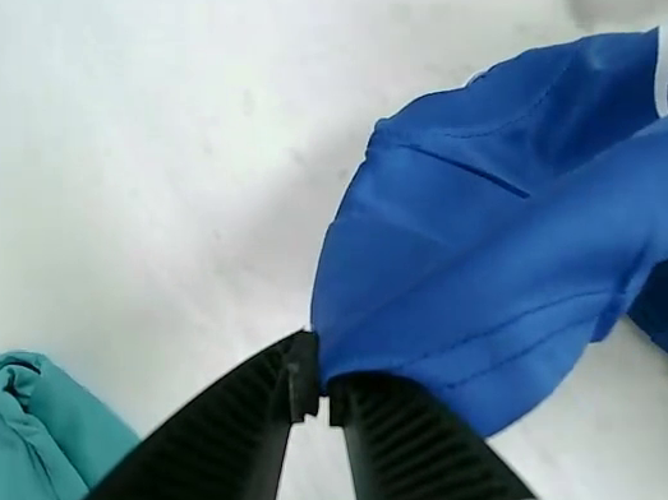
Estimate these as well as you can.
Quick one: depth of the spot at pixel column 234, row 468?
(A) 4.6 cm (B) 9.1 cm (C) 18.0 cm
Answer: B
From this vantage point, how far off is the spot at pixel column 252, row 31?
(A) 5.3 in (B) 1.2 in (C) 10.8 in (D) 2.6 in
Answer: C
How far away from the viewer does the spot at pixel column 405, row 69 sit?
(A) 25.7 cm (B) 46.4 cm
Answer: A
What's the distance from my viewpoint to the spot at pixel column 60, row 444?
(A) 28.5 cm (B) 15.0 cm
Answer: A
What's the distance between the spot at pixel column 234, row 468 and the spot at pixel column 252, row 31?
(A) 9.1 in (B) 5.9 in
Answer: A
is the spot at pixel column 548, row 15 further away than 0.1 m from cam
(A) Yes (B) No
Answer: A
